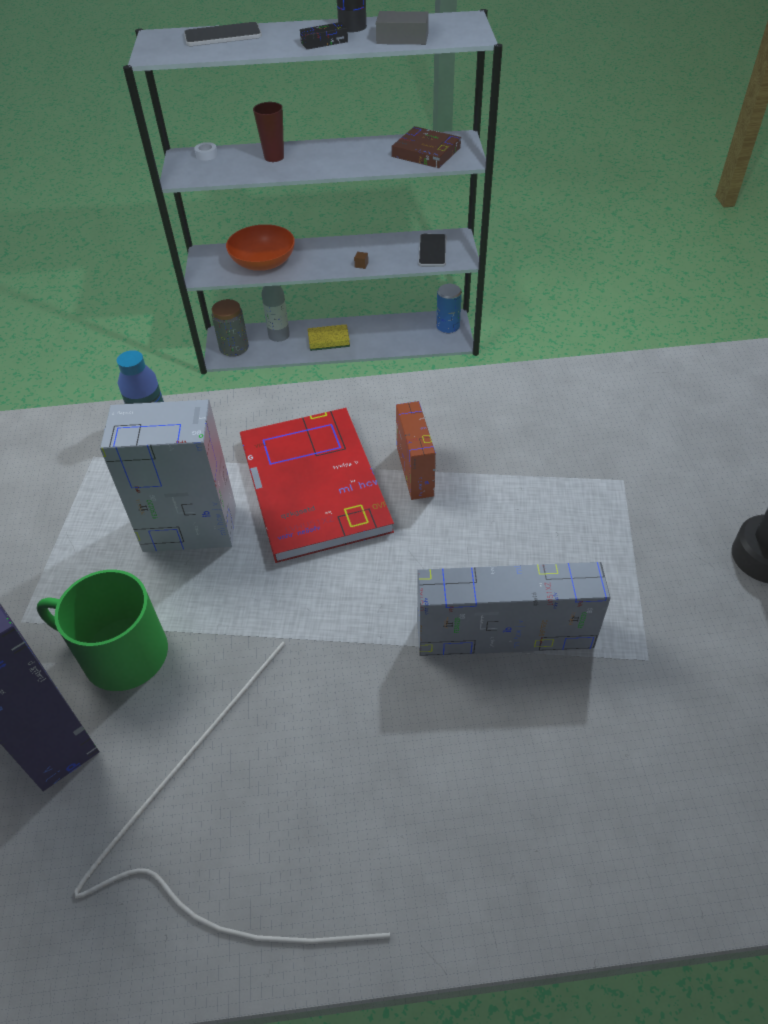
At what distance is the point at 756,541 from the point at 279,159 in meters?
1.47

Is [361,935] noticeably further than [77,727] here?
No

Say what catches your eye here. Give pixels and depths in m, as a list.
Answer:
- book (314, 485): 0.933 m

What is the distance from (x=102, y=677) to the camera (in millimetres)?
769

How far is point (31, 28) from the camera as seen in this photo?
388.2cm

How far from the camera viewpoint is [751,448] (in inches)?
38.42

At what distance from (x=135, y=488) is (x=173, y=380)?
1.45 meters

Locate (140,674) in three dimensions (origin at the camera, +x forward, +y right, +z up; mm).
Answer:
(781, -233, -155)

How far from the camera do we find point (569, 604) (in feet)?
2.44

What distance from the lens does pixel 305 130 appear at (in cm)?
311.9

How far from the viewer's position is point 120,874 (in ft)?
2.21

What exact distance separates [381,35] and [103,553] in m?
1.29

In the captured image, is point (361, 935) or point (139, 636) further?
point (139, 636)

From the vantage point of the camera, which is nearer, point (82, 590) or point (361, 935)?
point (361, 935)

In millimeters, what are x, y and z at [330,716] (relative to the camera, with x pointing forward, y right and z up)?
(766, -50, -192)

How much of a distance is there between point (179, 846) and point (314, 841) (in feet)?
0.38

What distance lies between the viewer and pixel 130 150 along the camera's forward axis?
3.05 metres

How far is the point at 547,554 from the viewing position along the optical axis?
88.1 cm
